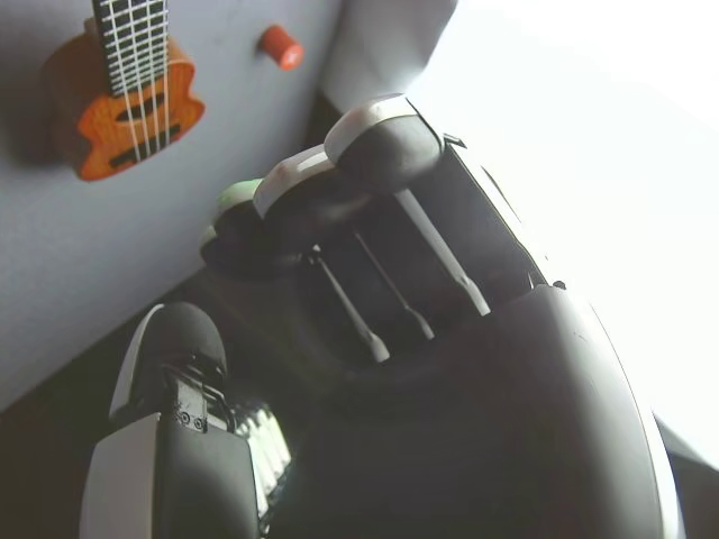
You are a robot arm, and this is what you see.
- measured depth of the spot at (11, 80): 22.8 centimetres
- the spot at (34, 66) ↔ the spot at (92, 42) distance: 8.7 centimetres
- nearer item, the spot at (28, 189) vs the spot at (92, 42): the spot at (92, 42)
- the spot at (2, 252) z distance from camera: 32.6 centimetres
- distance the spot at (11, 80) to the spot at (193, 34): 13.5 centimetres
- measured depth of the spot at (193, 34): 30.4 centimetres
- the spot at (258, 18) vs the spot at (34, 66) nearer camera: the spot at (34, 66)
